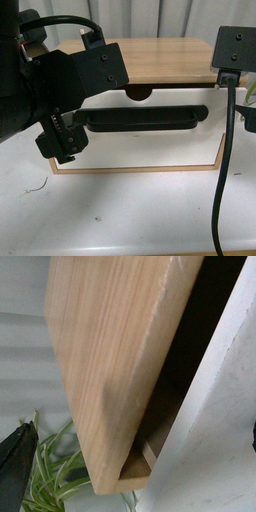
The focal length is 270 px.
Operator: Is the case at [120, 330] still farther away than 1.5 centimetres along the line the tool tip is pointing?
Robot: yes
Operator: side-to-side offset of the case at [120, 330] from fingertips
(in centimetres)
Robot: left 0.5 centimetres
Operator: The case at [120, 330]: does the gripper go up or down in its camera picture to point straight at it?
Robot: up
